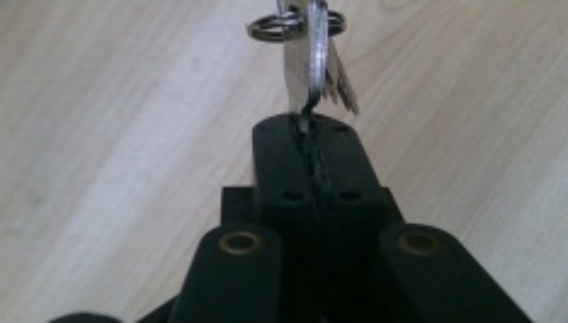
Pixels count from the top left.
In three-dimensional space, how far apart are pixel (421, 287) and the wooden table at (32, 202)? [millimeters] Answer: 183 mm
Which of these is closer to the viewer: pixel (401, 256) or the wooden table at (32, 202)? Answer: pixel (401, 256)
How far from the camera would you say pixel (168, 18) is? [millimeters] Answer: 203 mm
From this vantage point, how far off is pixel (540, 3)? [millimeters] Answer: 205 mm
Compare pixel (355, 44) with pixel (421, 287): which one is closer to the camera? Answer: pixel (421, 287)
